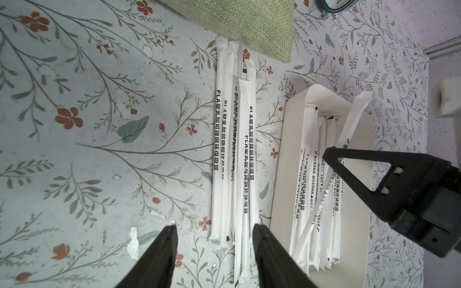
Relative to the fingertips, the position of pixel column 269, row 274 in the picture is lower.
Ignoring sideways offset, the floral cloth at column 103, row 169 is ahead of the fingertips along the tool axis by 0.06 meters.
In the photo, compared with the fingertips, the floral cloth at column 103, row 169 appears higher.
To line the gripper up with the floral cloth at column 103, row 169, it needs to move 0.10 meters left.
